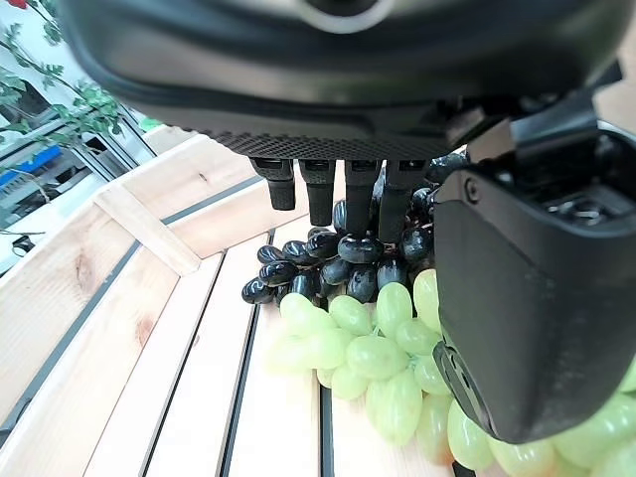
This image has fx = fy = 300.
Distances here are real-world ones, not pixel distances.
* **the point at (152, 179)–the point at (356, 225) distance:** 11 inches
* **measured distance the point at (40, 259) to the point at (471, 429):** 14 inches
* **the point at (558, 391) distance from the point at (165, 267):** 16 inches
